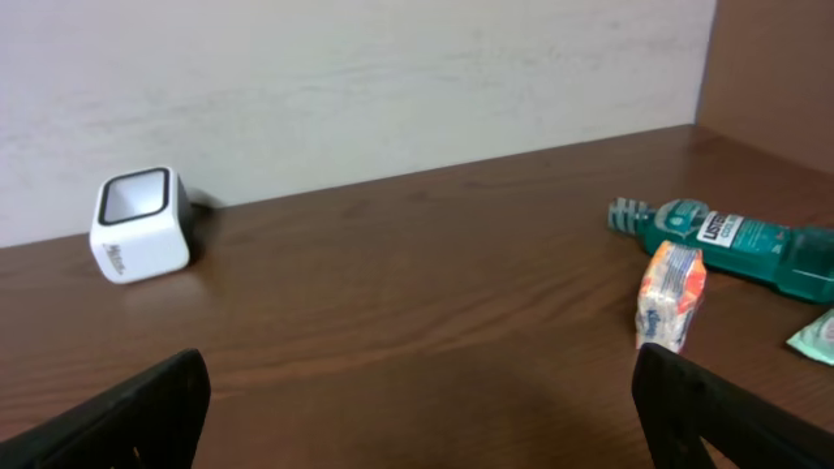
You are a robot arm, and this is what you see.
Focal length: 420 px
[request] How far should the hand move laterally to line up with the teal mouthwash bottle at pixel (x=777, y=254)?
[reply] 28.3 centimeters right
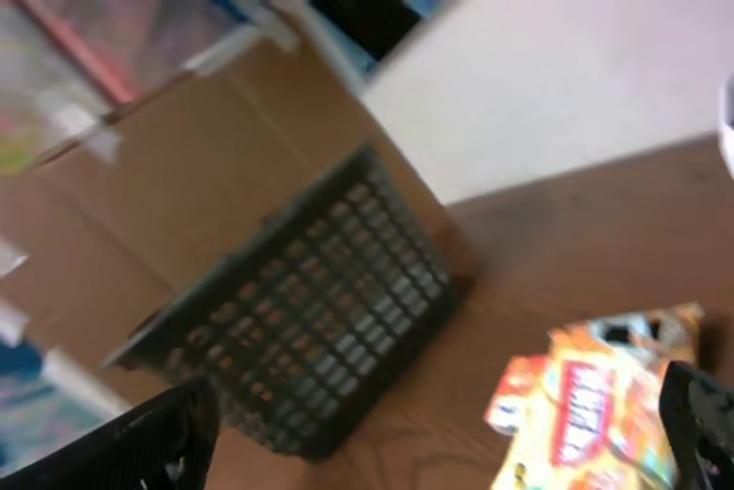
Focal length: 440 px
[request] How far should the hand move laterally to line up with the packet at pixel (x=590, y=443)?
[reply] 11.6 centimeters right
